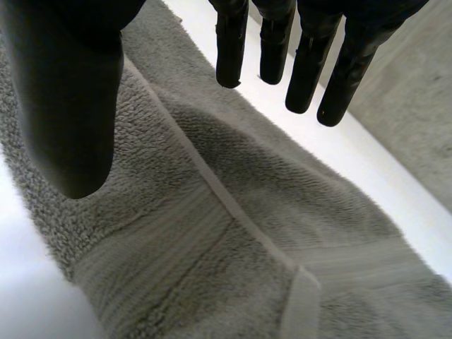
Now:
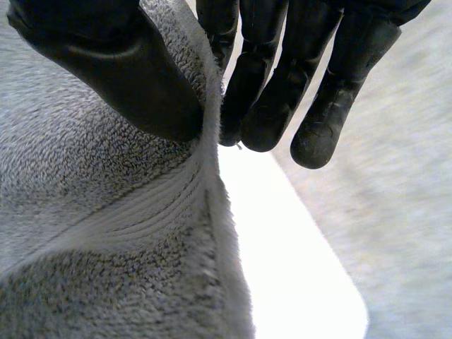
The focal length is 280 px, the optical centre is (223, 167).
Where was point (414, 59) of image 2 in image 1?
out of view
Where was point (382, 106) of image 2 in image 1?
out of view
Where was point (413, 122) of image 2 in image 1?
out of view
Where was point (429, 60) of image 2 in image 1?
out of view
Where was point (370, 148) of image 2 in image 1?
out of view
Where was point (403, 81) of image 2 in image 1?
out of view
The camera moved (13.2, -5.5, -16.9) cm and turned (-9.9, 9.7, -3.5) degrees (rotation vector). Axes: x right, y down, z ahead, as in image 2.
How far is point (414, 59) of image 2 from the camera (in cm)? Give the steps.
Match in image 1: out of view, so can't triangulate
Depth by eye ≈ 55.5 cm
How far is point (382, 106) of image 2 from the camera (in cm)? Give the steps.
Match in image 1: out of view, so can't triangulate
Depth by eye ≈ 60.1 cm
